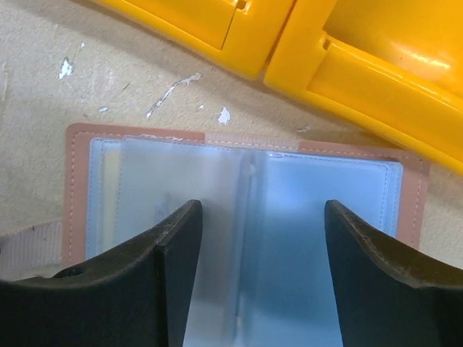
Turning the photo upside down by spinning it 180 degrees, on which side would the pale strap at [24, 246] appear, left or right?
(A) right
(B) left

(A) right

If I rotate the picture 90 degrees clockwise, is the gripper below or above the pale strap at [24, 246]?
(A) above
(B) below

(B) below

